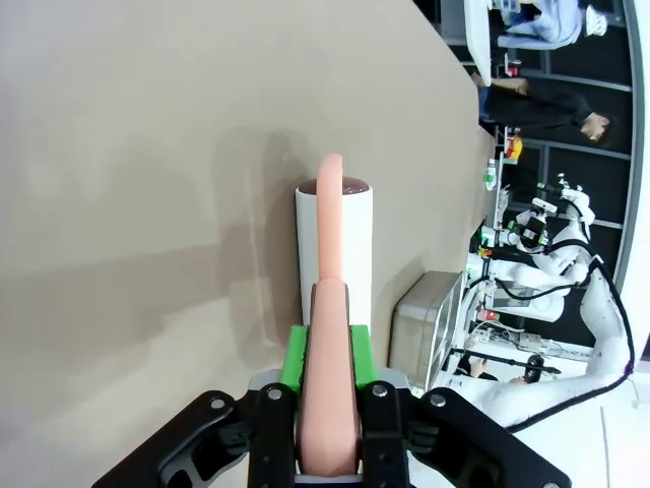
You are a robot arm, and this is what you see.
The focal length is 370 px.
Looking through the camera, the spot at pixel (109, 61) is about 10.2 centimetres away.
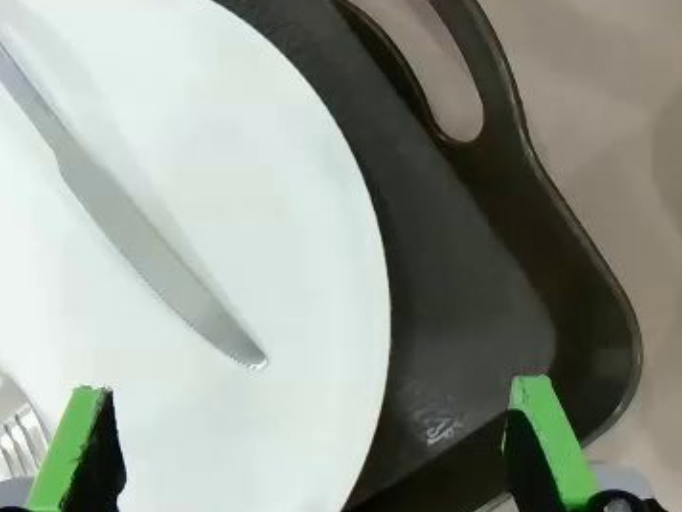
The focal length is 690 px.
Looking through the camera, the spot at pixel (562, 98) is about 24.0 centimetres away.
